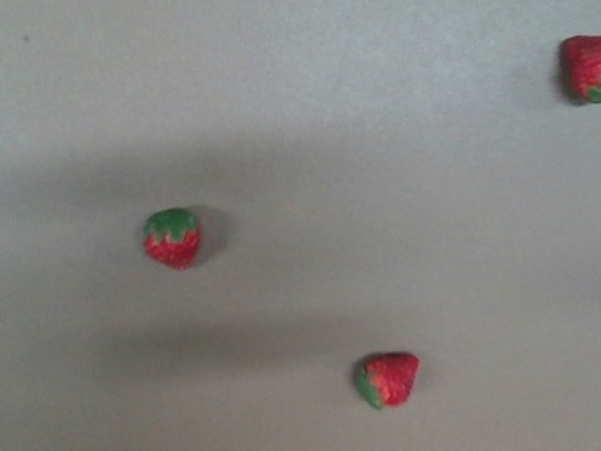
Please give distance of pixel (0, 184) from pixel (24, 53). In cm, please. Return JSON.
Answer:
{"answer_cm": 7.3}
At what distance from the camera does pixel (458, 387) appear (cm)? Return JSON.
Answer:
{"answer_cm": 37.9}
What's the depth to pixel (24, 53) (cm)? Return JSON.
Answer:
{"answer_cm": 34.6}
